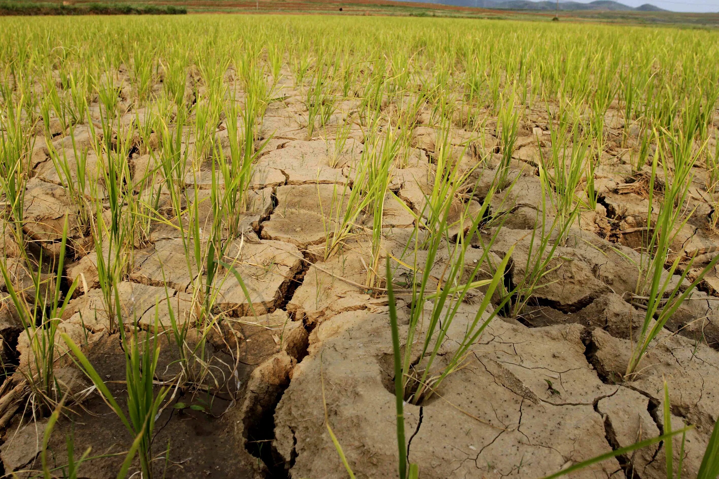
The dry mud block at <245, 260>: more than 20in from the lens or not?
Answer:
yes
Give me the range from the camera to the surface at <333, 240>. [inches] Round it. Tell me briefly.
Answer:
Somewhere near 35in.
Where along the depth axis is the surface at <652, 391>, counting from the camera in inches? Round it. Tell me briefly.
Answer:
About 26in from the camera.
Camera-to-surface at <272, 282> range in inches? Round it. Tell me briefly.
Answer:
Around 34in.
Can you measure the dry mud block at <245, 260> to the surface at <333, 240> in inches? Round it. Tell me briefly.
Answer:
Straight line: 5in.
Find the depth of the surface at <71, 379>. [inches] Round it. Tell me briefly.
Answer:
Looks like 26in.
